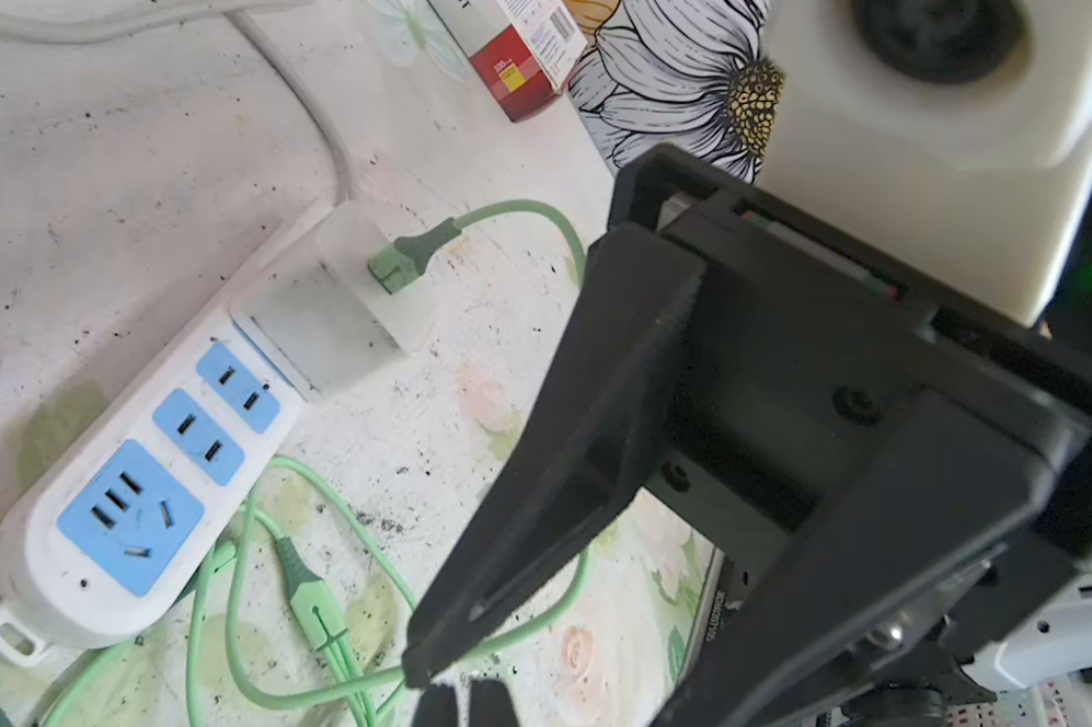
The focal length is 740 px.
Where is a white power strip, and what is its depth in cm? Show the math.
Location: (111, 533)
Opposite edges: (129, 385), (245, 495)
Apparent size = √((245 - 129)² + (495 - 385)²) = 160 px
True size ≈ 5.2 cm
Depth = focal length × true size / apparent size = 740 × 5.2 / 160 = 24.1 cm
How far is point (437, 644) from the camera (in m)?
0.125
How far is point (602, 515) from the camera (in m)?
0.155
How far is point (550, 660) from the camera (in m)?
0.380
